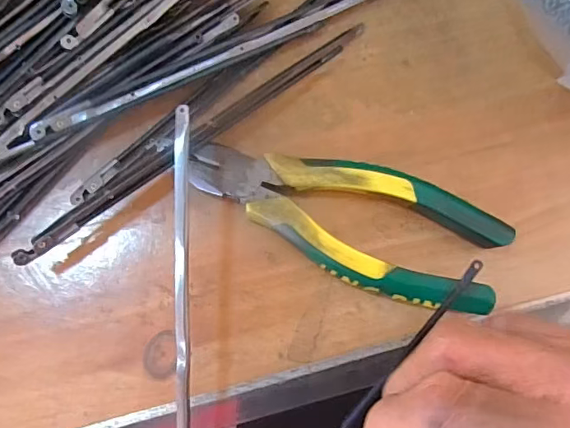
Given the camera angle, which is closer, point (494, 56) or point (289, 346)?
point (289, 346)

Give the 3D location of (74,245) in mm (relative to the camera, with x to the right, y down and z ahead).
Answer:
(-95, 14, 221)

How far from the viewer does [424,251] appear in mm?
235

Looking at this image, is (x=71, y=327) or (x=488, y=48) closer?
(x=71, y=327)

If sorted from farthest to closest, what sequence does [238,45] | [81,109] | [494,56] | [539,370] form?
[494,56] → [238,45] → [81,109] → [539,370]

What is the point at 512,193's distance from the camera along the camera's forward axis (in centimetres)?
24.4

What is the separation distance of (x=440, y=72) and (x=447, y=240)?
0.085 metres

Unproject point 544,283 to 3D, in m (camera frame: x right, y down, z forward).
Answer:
(0.121, 0.033, 0.238)

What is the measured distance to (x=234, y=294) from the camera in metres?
0.224

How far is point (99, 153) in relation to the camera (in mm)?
228

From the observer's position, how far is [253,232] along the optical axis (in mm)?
228

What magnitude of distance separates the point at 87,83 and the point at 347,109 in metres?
0.120

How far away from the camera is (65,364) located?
0.702 ft

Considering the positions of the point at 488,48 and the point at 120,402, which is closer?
the point at 120,402

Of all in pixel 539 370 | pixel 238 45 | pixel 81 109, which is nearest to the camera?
pixel 539 370

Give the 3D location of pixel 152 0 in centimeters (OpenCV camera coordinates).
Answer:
(-6.1, -9.8, 22.9)

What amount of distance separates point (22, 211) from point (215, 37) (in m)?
0.119

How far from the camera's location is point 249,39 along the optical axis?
0.236 metres

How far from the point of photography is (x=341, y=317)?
8.95 inches

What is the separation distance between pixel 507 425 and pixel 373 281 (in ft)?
0.322

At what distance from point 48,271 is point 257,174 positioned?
10.3 centimetres

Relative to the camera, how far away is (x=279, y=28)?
243 mm

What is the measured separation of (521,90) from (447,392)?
0.181 meters
